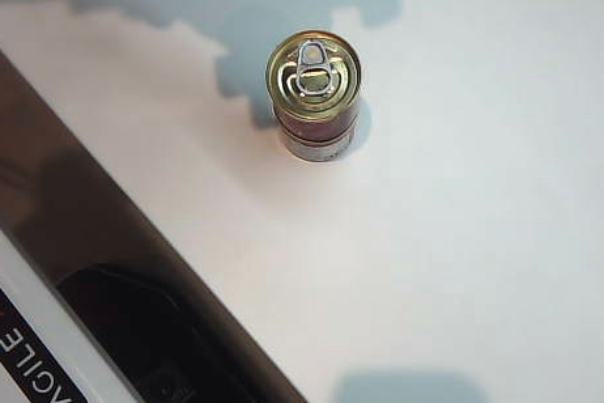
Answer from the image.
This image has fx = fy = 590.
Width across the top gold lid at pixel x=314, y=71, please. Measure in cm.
5.3 centimetres
